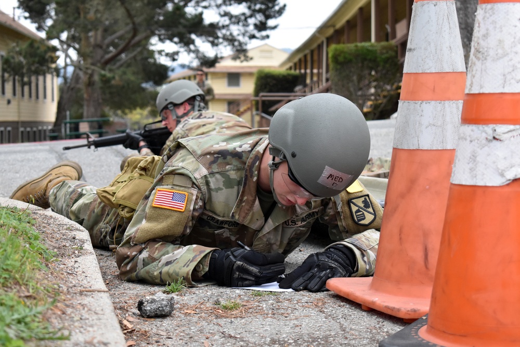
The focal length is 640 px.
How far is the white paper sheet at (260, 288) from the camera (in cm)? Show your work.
Edge pixels: (233, 288), (289, 288)
True size ≈ 28.9 cm
Size in pixels = 289 - 233 = 56 px
Depth = focal length · true size / size in pixels = 640 · 28.9 / 56 = 330.3 cm
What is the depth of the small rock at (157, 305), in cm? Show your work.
Edge pixels: (137, 306), (174, 304)
True size ≈ 15.7 cm
Size in pixels = √((174 - 137)² + (306 - 304)²) = 37 px
Depth = focal length · true size / size in pixels = 640 · 15.7 / 37 = 271.6 cm
